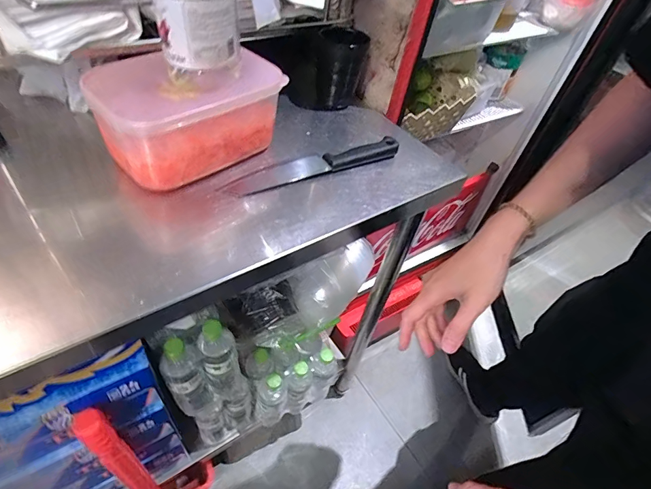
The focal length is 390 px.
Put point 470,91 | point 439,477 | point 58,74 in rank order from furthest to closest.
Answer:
point 439,477 > point 470,91 > point 58,74

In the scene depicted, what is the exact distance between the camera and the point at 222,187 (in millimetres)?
483

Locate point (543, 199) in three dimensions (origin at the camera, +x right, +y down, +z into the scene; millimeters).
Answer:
(208, -43, 391)

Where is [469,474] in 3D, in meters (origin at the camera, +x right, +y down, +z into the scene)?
(0.376, 0.605, 1.056)

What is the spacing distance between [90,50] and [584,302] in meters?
0.770

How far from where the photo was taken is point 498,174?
46.58 inches

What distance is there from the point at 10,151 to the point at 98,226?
0.160m

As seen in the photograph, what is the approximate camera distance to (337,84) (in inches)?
24.53

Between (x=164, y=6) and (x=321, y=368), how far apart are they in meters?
0.716

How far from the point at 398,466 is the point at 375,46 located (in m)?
1.014

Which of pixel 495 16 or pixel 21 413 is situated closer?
pixel 21 413

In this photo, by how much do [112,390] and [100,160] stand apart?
0.339 meters

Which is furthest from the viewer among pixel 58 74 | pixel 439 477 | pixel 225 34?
pixel 439 477

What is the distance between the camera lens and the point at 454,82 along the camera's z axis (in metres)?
0.903

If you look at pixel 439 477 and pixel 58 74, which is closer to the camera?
pixel 58 74

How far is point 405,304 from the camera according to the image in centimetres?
123.6

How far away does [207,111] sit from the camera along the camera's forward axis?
0.421 m

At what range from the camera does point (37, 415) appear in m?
0.437

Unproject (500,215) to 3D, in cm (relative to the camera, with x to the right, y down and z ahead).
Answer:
(17.2, -2.9, 40.1)

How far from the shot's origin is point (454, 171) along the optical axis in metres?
0.569

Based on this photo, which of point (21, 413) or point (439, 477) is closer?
point (21, 413)

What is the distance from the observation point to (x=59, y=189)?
0.543m

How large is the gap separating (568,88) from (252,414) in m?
1.082
